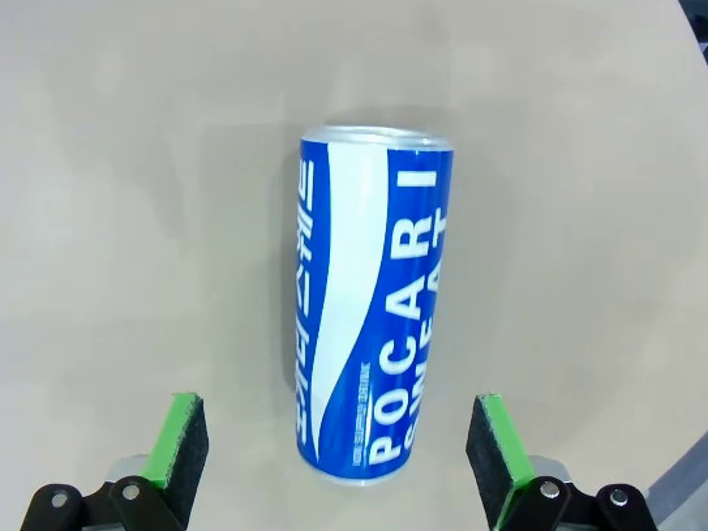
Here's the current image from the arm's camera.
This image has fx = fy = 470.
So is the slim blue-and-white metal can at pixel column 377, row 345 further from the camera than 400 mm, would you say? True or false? false
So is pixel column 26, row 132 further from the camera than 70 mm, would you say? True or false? true
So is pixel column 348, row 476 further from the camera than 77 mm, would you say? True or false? true
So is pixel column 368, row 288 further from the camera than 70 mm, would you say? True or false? true
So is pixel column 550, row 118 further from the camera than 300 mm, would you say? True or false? false
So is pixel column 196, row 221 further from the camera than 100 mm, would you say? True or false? true
